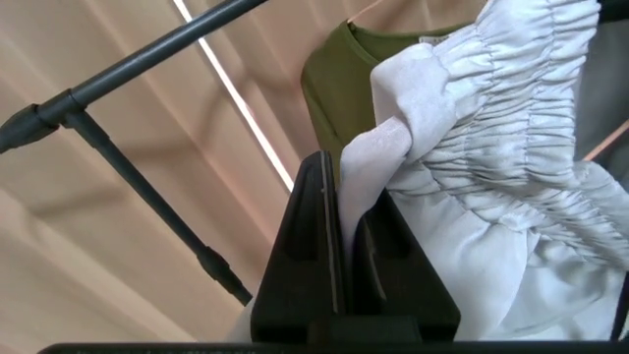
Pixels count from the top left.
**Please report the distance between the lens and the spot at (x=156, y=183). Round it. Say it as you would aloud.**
Fifty-nine centimetres.

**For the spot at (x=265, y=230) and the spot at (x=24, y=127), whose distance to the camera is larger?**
The spot at (x=265, y=230).

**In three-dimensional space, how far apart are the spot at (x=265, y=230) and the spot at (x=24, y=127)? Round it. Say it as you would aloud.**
Fifty-one centimetres.

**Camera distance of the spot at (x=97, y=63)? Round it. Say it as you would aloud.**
Forty-six centimetres.

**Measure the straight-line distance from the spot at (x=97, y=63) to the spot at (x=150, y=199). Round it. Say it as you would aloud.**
Twenty-two centimetres.

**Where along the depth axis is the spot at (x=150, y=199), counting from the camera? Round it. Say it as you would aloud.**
Forty-four centimetres.

